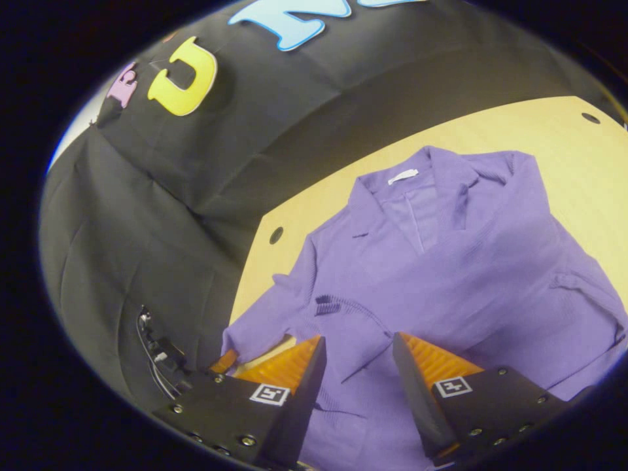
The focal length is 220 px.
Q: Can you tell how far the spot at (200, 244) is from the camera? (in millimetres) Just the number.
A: 820
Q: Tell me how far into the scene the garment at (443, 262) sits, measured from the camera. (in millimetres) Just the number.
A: 171
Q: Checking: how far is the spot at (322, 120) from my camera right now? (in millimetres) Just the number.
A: 401
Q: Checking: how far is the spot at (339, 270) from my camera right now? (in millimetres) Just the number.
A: 291
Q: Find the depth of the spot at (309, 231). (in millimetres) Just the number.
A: 439
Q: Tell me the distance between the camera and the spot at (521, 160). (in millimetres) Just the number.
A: 148
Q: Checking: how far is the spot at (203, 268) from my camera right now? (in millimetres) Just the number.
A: 840
